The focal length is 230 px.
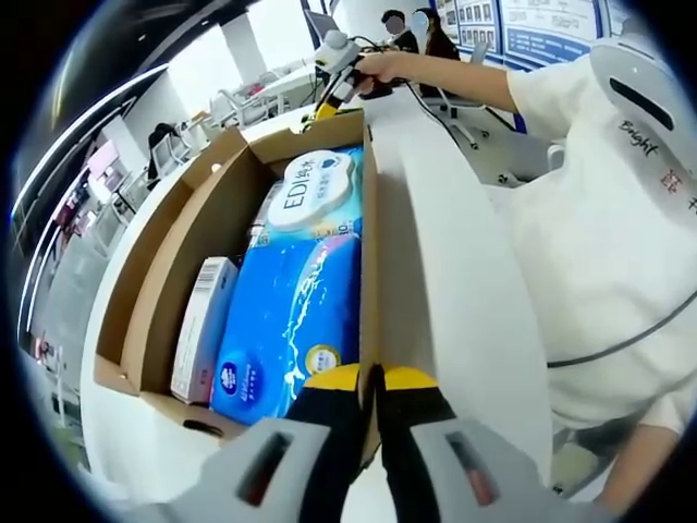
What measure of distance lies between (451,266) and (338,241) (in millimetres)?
104

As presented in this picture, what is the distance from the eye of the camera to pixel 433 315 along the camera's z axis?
0.17 meters

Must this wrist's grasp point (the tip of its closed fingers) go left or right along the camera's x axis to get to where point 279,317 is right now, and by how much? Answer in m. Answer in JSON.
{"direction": "left", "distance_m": 0.049}

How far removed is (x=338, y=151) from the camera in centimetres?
23.9

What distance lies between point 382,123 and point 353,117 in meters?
0.21

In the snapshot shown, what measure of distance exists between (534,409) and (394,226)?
0.708 feet

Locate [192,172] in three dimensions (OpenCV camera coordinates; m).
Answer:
(-0.269, -0.147, 0.264)

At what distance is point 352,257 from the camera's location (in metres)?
0.15

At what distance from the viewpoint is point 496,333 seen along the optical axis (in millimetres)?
154

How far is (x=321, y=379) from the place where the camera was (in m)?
0.09

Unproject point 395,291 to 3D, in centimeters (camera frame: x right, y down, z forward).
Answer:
(2.7, 2.1, 19.4)

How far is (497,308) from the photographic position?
16.4 centimetres

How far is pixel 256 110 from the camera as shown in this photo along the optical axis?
195.7 centimetres

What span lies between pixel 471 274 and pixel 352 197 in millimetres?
122

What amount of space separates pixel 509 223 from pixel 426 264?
4.33 inches

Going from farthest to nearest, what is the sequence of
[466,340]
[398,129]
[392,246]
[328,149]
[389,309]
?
[398,129], [328,149], [392,246], [389,309], [466,340]

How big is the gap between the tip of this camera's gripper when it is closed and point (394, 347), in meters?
0.05

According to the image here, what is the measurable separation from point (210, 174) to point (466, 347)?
38.7 centimetres

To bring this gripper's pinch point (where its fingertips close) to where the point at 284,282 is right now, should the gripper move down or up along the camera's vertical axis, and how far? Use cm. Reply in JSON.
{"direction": "up", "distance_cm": 4.0}

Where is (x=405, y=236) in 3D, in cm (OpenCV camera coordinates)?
(4.2, -2.9, 22.3)

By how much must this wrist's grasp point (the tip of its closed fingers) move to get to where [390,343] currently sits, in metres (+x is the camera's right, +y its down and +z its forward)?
(0.023, 0.009, 0.045)

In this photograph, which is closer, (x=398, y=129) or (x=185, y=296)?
(x=185, y=296)

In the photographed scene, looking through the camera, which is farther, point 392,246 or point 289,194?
point 392,246

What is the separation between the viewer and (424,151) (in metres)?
0.30

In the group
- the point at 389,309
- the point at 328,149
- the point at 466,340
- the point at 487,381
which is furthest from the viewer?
the point at 328,149

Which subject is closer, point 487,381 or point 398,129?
point 487,381

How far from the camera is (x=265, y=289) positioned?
145mm
